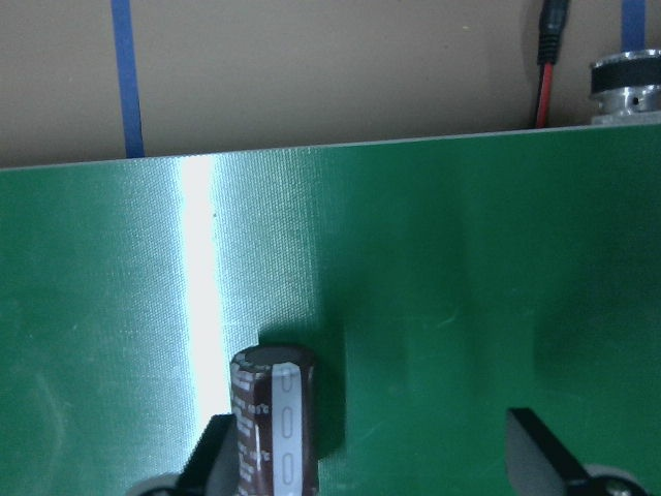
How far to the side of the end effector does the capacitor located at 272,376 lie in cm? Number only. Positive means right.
-3.2
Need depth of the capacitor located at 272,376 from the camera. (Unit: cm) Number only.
15.8
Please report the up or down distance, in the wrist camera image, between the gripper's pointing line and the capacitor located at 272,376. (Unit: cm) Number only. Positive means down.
-1.7
